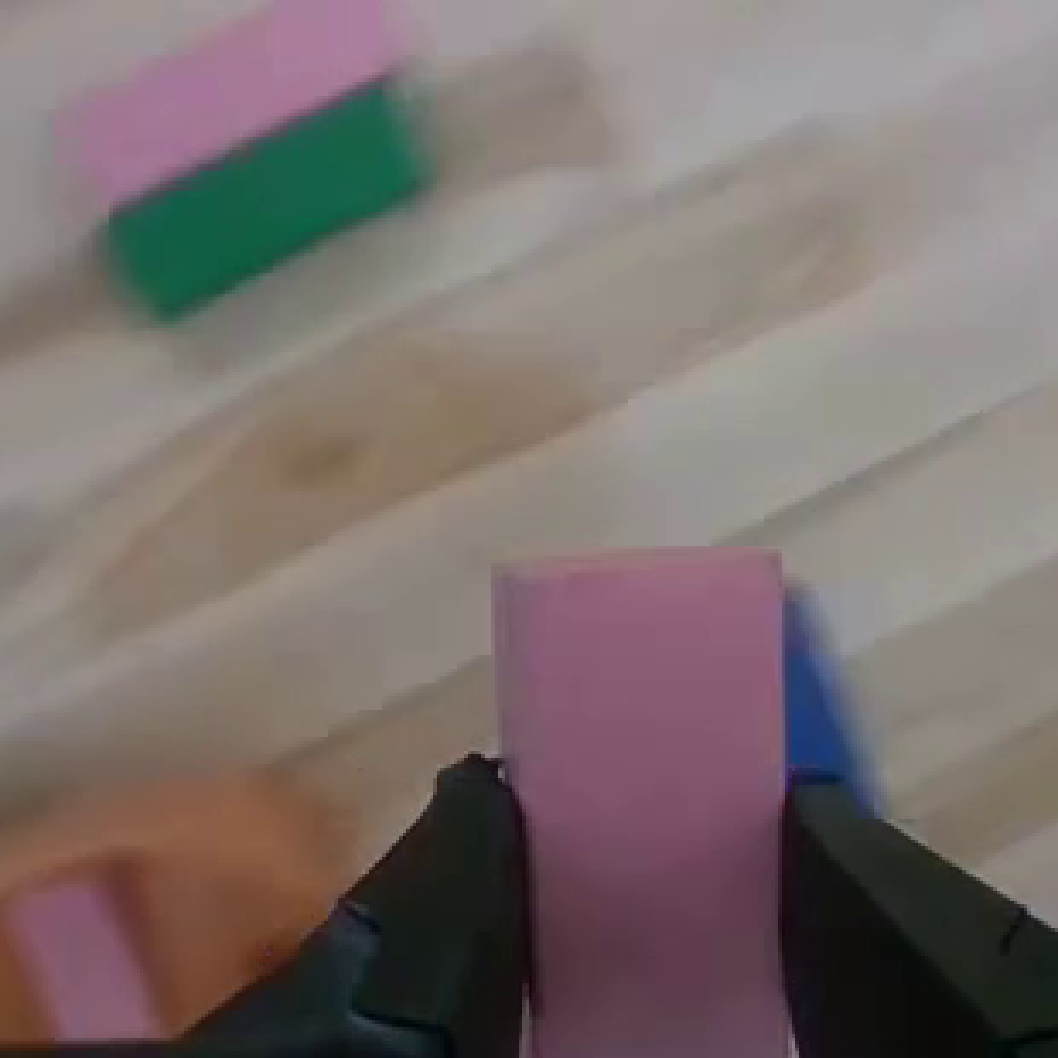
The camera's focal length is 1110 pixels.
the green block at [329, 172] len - 7.2 cm
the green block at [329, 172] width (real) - 2.5 cm
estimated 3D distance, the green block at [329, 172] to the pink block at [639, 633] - 18.8 cm
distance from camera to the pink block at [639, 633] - 9.6 cm
